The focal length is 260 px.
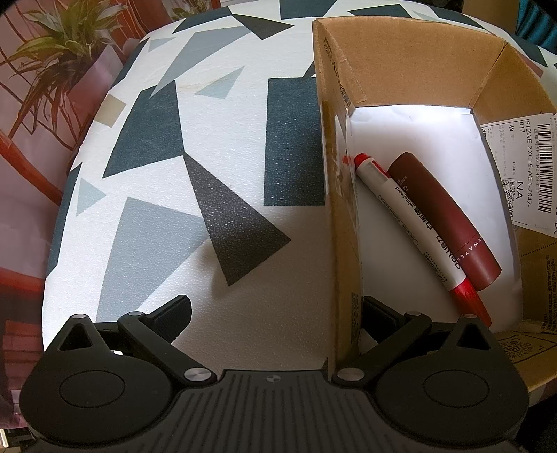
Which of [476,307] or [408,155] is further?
[408,155]

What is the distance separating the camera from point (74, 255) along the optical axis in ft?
0.735

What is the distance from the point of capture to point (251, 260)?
18.5 centimetres

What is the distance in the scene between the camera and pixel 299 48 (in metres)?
0.250

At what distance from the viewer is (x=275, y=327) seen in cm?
16.8

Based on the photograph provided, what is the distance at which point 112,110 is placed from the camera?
0.935 ft

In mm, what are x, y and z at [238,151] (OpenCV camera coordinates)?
(-33, -74, 215)

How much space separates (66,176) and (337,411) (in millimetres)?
402

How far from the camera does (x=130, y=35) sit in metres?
0.334

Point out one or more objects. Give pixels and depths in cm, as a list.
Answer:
- box (343, 223): 9.1 cm
- marker (414, 223): 14.8 cm

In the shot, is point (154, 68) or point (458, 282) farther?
point (154, 68)

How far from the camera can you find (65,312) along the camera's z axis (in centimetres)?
20.7

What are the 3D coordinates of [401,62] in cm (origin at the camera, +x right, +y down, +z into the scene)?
(8.8, -12.3, 13.9)

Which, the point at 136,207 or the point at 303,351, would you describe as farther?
the point at 136,207

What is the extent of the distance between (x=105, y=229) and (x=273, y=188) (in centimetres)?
17.5

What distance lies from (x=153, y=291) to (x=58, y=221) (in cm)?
19.7

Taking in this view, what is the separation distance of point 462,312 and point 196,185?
225mm

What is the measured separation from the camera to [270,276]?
179 mm
